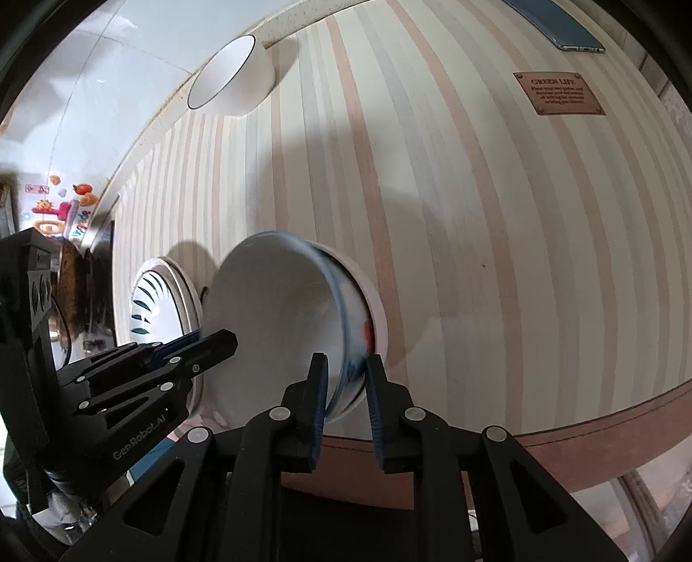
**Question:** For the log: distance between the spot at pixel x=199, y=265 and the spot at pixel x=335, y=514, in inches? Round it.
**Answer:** 12 in

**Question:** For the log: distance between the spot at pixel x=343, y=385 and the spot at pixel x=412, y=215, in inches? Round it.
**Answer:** 5 in

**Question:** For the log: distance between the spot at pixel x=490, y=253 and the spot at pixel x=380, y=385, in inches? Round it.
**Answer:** 5 in

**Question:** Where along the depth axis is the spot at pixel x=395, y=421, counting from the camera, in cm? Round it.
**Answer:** 7 cm

